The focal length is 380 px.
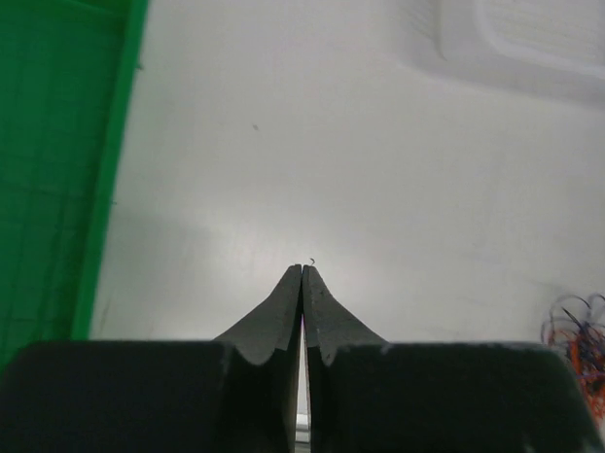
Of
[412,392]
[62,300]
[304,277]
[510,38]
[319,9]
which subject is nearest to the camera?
[412,392]

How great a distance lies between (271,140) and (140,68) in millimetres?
137

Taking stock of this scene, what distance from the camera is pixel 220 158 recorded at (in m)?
0.372

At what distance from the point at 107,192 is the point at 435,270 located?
0.346m

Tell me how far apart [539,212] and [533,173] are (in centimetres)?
5.1

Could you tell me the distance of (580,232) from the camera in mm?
509

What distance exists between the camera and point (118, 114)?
295 mm

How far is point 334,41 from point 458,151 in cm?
19.2

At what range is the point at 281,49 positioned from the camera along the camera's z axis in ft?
1.287

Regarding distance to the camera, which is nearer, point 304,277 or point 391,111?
point 304,277

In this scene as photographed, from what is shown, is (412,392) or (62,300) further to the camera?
(62,300)

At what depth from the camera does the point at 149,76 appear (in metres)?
0.355

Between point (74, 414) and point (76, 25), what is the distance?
16.02 inches

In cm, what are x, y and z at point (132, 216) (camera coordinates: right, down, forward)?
(-15.5, -0.9, 34.8)

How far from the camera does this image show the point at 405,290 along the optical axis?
16.86 inches

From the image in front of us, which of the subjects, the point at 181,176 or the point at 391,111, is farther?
the point at 391,111

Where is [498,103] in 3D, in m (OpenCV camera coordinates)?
(0.244, -0.153, 0.471)

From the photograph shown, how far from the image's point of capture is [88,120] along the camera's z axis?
1.113 feet

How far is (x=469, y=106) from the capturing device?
0.458 m

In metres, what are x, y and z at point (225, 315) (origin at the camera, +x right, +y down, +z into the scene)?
(-0.075, 0.086, 0.370)

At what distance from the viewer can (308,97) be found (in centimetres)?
39.9

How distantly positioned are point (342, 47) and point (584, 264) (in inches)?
16.98

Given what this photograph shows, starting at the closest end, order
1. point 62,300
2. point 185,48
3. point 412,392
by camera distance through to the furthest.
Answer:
point 412,392 < point 62,300 < point 185,48
